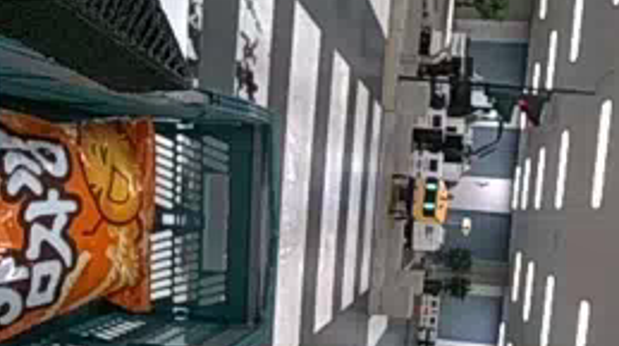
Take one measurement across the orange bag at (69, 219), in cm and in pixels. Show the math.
True span ≈ 12.7 cm
Opposite edges: (65, 310), (75, 124)
Span in the image = √((75 - 65)² + (310 - 124)²) = 186 px
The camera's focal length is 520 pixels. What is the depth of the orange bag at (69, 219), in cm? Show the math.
Distance from the camera = focal length · true span / span in the image = 520 · 12.7 / 186 = 35.5 cm
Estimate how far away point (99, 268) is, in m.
0.370
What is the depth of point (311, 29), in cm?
336.2
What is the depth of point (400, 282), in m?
7.312
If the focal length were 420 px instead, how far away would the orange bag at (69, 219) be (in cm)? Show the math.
Distance from the camera = focal length · true span / span in the image = 420 · 12.7 / 186 = 28.7 cm
